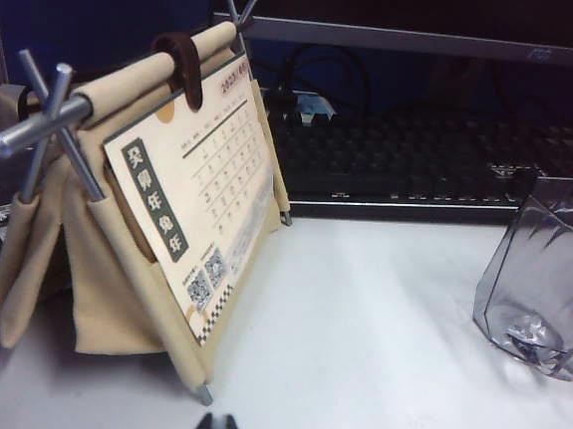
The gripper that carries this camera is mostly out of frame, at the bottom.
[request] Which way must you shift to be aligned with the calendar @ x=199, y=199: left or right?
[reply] The calendar @ x=199, y=199? left.
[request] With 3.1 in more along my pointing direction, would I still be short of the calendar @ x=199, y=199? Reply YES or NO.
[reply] YES
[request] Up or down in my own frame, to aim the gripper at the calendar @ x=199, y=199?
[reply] You'd move down.
